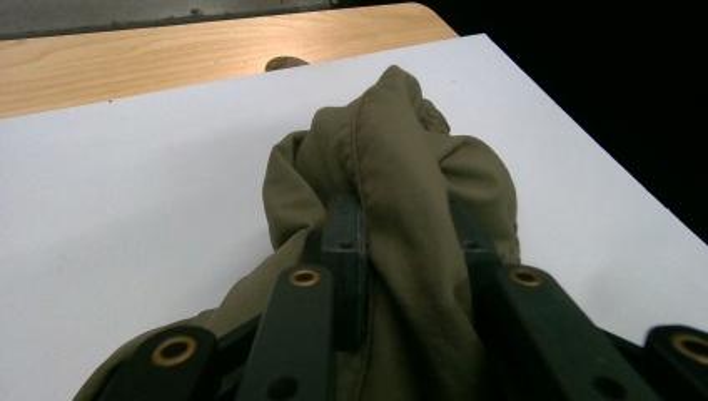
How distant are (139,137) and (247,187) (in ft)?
0.24

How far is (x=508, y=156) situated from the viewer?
1.055ft

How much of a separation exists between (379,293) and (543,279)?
0.112 ft

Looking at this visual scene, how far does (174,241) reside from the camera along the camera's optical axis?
0.643 ft

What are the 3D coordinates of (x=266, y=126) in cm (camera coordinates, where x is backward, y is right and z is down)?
(-25.8, -6.3, -5.3)

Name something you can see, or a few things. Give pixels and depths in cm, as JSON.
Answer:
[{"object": "cloth", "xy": [401, 191], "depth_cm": 8.5}]

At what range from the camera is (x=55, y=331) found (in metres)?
0.16

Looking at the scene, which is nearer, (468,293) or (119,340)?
(468,293)

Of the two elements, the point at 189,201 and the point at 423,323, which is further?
the point at 189,201

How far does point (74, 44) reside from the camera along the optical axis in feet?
0.89

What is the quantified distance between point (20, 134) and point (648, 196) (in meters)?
0.50

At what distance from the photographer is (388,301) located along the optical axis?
0.08 m

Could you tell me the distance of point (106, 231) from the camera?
18.8 cm

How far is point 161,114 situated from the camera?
23.7 cm

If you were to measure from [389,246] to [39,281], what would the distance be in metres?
0.18

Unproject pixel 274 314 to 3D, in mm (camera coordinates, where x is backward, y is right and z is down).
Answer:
(-61, -13, 19)

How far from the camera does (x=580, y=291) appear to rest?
10.27 inches

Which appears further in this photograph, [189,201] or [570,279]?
[570,279]
